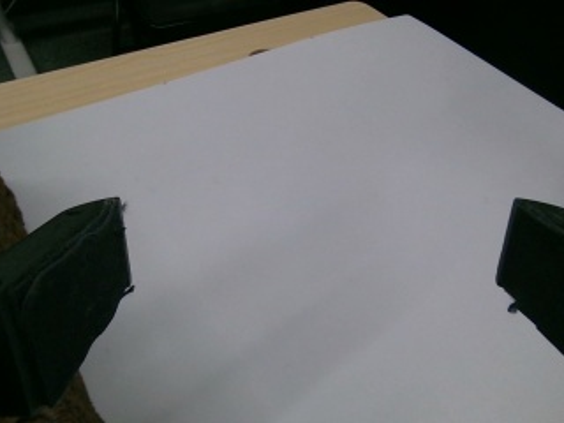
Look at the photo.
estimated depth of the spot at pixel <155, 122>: 35.7 cm.
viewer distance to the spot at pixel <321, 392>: 23.1 cm.
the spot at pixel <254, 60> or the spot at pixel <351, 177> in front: The spot at pixel <351, 177>.
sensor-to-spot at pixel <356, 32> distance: 51.4 cm.
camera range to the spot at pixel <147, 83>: 42.4 cm.
